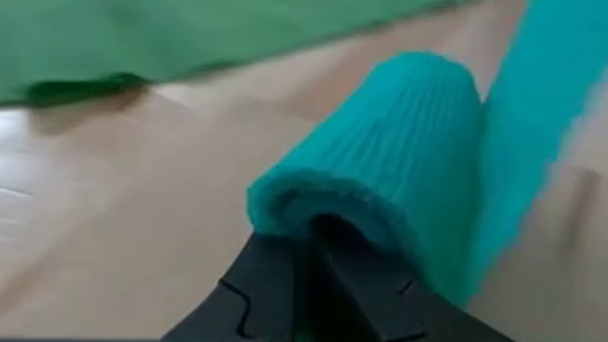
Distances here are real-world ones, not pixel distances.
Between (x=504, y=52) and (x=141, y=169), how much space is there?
171 millimetres

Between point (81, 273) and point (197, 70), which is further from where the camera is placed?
point (197, 70)

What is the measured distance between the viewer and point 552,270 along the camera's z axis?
0.160 metres

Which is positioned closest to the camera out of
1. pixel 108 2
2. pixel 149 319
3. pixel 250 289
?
pixel 250 289

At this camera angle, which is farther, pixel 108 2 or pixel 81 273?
pixel 108 2

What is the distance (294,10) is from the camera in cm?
26.3

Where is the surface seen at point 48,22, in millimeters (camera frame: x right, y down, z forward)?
(-114, -66, 225)

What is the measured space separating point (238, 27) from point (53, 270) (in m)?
0.146

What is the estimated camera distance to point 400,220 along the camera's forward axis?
0.296ft

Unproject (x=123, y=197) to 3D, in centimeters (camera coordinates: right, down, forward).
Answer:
(-5.7, 0.8, 16.3)

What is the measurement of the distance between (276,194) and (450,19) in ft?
0.674

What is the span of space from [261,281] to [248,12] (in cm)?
20.7

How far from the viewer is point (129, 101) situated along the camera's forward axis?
0.200 meters

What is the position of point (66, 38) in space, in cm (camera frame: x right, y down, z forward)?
(-10.1, -5.6, 21.6)

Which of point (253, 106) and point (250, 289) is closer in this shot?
point (250, 289)

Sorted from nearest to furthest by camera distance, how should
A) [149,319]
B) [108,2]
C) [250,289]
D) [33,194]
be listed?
[250,289]
[149,319]
[33,194]
[108,2]

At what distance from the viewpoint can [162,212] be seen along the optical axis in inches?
6.29

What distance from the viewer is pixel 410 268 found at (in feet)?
0.314

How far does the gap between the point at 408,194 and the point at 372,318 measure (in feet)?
0.105

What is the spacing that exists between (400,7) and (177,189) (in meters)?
0.164

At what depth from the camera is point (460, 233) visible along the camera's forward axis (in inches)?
4.54

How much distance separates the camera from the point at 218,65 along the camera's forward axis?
22.3cm

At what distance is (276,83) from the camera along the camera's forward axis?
8.53 inches
